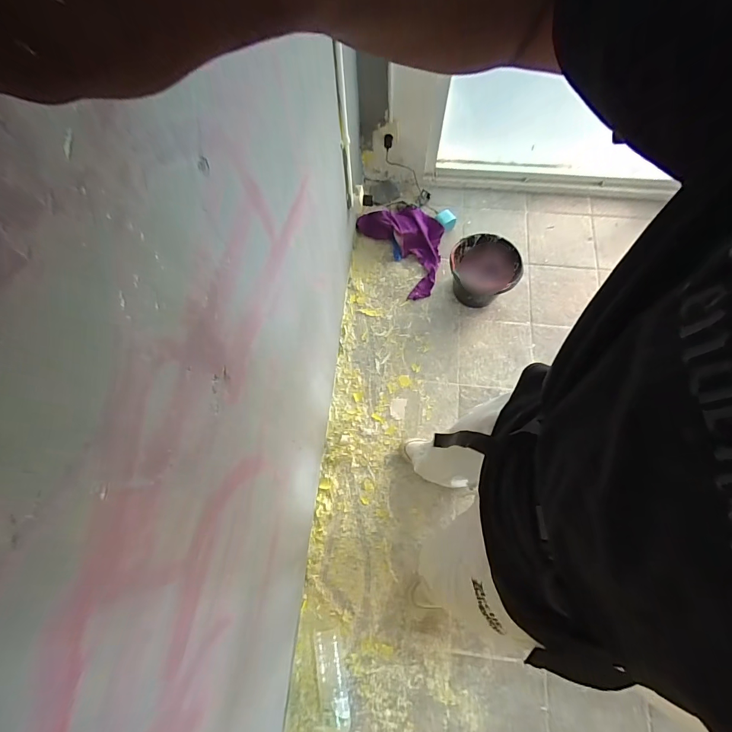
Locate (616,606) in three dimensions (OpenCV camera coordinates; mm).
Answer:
(171, 165, 253)

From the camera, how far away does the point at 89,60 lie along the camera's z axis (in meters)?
0.119

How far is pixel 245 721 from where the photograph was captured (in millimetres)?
827

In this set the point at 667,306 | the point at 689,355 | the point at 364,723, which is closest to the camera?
the point at 689,355

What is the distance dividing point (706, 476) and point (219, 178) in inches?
20.21

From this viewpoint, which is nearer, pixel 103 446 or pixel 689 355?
pixel 689 355

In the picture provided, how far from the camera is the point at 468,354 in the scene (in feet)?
5.071

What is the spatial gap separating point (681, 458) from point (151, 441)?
41.9 cm

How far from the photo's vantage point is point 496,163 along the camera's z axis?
1.785 meters

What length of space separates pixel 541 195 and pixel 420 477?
1.488m

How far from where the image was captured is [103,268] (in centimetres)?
28.8

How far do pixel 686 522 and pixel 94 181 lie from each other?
42.8 centimetres

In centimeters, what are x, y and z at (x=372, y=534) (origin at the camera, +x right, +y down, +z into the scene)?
(2.4, 60.1, 132.5)

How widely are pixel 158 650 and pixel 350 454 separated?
100.6cm

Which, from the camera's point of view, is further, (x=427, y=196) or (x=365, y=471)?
(x=427, y=196)

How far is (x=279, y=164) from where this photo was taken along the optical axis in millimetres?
1195

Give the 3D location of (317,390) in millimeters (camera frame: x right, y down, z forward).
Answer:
(-155, 78, 1175)

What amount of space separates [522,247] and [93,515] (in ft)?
6.063

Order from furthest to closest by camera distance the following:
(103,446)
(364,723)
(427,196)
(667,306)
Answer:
(427,196) → (364,723) → (103,446) → (667,306)

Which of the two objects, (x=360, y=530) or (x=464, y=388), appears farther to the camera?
(x=464, y=388)

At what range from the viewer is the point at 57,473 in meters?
0.263

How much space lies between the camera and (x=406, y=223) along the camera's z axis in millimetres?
1724

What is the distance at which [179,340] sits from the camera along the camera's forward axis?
39.6cm
